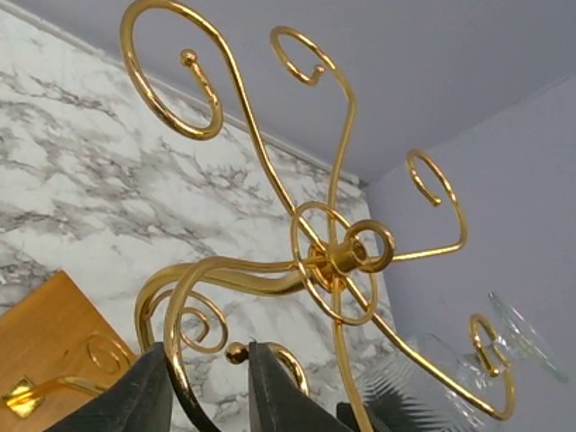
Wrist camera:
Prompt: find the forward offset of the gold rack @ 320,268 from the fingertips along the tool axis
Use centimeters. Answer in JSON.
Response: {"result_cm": 7.3}

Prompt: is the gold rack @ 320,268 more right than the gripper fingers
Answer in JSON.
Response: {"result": true}

